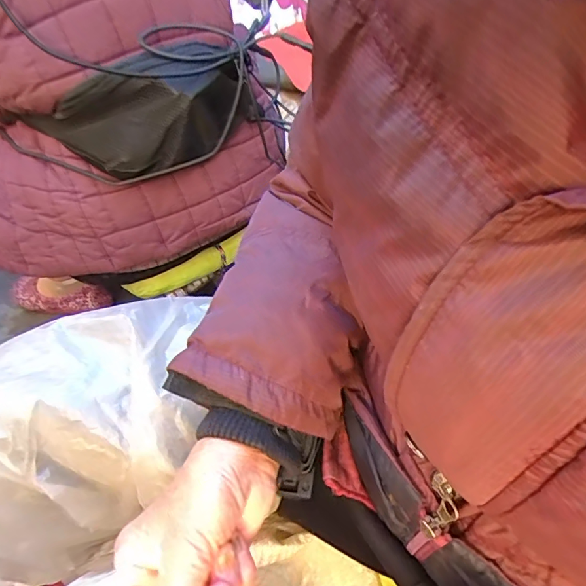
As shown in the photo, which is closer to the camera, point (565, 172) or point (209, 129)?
point (565, 172)

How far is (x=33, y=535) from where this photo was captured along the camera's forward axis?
1.141 ft

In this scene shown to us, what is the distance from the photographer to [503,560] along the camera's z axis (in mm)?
213

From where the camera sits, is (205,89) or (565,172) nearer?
(565,172)

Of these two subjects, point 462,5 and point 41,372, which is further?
point 41,372

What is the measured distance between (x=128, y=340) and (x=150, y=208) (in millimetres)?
332

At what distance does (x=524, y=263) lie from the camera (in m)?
0.11

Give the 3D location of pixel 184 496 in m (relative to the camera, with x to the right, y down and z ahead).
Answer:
(-0.055, 0.104, 0.224)

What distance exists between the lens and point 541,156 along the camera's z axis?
0.11 m

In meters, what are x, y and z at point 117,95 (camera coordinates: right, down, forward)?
(-0.205, -0.230, 0.535)

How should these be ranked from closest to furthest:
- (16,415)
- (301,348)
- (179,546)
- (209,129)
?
1. (179,546)
2. (301,348)
3. (16,415)
4. (209,129)

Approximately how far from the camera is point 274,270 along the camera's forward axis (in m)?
0.28

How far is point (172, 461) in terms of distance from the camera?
30.7 cm

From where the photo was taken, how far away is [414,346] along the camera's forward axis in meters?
0.14

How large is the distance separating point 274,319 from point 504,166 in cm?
16.4

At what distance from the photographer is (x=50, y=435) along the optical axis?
0.31 m

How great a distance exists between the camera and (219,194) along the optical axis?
685mm

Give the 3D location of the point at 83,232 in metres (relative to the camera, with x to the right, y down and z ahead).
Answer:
(-0.283, -0.082, 0.613)

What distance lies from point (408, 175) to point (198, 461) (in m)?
0.18

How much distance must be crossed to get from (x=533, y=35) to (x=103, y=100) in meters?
0.55

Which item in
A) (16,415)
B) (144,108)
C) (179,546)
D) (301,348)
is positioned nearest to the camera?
(179,546)

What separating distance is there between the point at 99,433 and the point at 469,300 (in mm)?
279

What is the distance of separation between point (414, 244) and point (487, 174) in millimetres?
27
